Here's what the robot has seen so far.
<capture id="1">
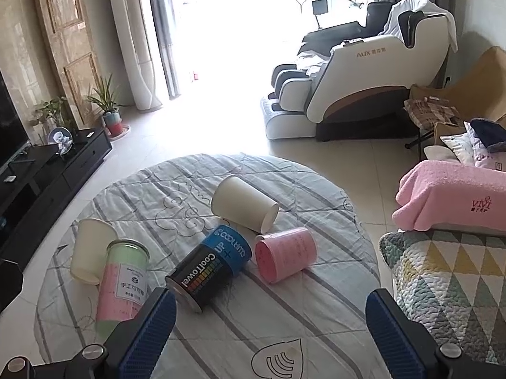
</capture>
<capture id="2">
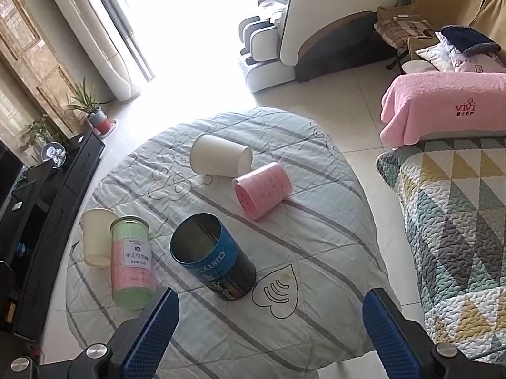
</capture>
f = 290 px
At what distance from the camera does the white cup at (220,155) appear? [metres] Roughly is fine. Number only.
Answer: 0.46
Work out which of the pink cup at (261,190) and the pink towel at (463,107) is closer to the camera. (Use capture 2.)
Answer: pink cup
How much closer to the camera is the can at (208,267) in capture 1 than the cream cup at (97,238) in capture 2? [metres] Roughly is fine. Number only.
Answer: 0.08
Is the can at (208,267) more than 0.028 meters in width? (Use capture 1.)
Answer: Yes.
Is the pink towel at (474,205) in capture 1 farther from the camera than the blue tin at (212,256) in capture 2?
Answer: Yes.
